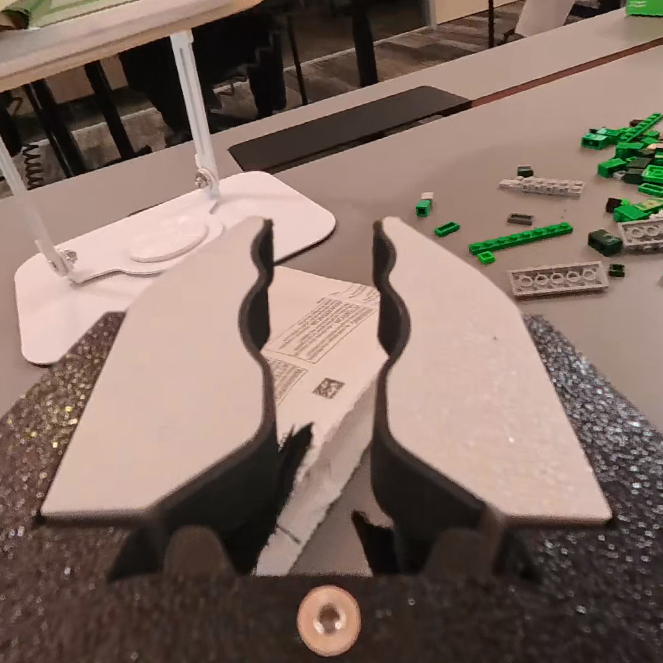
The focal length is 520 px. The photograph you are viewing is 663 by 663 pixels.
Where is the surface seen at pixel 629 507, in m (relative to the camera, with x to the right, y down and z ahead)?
(0.037, 0.021, 0.068)

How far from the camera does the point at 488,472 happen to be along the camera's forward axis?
71mm

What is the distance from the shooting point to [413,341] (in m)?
0.090

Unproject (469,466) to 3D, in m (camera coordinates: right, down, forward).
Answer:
(0.018, 0.017, 0.072)

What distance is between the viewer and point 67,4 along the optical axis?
0.865ft

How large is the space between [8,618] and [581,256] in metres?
0.311

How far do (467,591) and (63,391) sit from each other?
6.1 centimetres

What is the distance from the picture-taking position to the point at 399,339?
0.097 metres

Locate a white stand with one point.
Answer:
(173, 244)

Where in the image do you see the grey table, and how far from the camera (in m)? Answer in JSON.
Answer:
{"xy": [633, 364], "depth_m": 0.238}

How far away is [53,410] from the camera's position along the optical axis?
3.03 inches

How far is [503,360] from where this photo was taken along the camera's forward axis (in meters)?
0.087

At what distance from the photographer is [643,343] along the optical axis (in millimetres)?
246

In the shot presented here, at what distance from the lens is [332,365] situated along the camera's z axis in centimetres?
22.9

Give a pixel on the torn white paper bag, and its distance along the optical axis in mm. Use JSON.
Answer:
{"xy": [321, 331], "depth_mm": 253}
